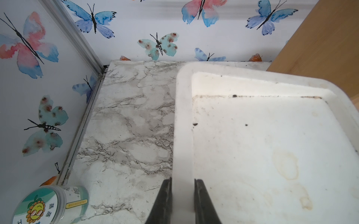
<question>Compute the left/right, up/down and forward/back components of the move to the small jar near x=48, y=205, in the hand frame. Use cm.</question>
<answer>24.6 cm left, then 16.1 cm down, then 7.3 cm forward</answer>
